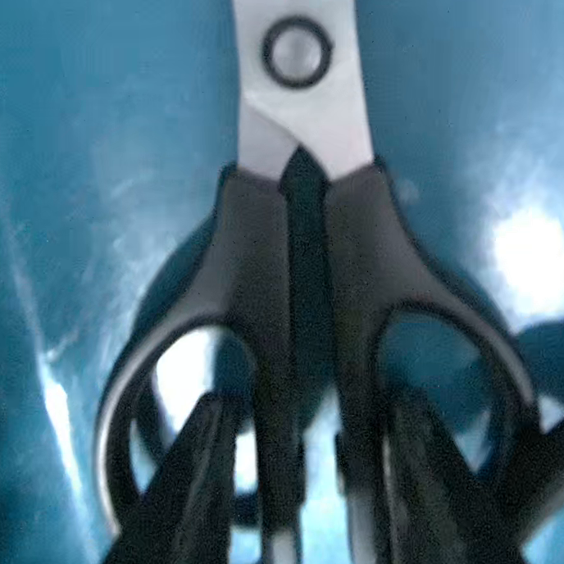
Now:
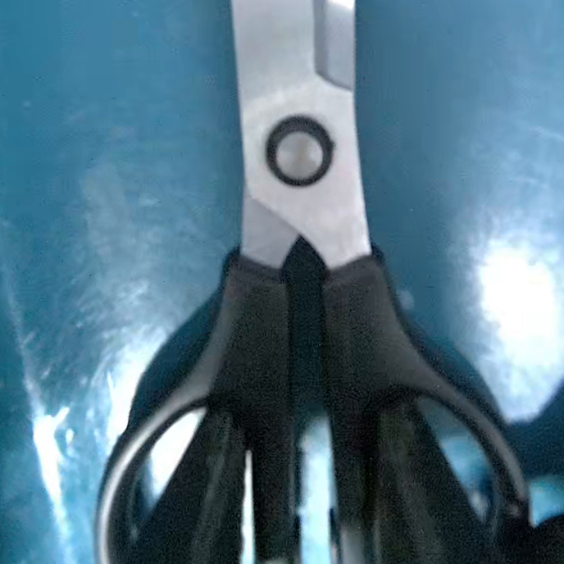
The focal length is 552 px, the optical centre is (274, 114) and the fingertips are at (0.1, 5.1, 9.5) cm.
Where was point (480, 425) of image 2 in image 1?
[486, 337]
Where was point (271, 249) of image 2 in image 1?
[270, 160]
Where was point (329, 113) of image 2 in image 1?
[327, 11]
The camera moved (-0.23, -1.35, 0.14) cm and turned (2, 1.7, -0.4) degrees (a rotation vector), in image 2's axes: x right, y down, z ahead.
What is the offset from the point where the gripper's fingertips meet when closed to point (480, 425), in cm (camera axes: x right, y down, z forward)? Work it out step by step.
Same point in image 1: (486, 337)
Lens distortion: small, but non-square pixels can throw off triangulation
Depth by eye ≈ 8.9 cm
Right of the camera ≈ 3.3 cm
Down from the camera ≈ 4.7 cm
From the fingertips = (right, down, depth) − fingertips = (3.3, 4.7, 8.9) − (0.1, 5.1, 9.5) = (3.2, -0.4, -0.6) cm
Between the fingers? maybe
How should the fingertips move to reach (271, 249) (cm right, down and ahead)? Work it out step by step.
Same point in image 1: (270, 160)
Lens distortion: small, but non-square pixels can throw off triangulation
Depth by eye ≈ 8.5 cm
Right of the camera = (x − centre x) × depth ÷ focal length = (271 − 274) × 8.5 ÷ 552 = 0.0 cm
Down from the camera = (y − centre y) × depth ÷ focal length = (249 − 114) × 8.5 ÷ 552 = 2.1 cm
From the fingertips = (right, down, depth) − fingertips = (0.0, 2.1, 8.5) − (0.1, 5.1, 9.5) = (-0.1, -3.0, -1.0) cm
Between the fingers? no
